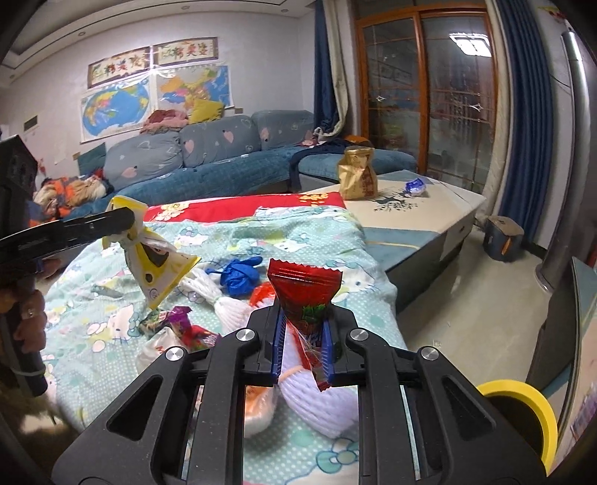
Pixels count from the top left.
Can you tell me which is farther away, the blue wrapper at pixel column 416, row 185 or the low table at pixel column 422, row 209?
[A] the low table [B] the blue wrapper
[B]
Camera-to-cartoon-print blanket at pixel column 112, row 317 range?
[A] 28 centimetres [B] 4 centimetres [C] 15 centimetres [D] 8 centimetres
[A]
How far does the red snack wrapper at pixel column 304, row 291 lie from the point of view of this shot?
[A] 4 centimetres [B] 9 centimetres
[B]
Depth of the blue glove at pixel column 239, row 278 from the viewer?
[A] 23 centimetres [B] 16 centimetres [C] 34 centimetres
[C]
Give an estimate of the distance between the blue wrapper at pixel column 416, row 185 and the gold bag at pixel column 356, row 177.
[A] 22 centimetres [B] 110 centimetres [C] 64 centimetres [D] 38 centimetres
[D]
